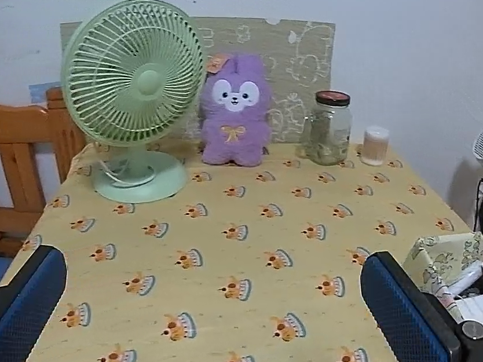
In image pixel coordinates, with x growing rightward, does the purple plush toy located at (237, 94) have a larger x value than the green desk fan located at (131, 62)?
yes
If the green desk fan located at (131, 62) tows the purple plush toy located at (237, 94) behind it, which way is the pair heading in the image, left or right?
left
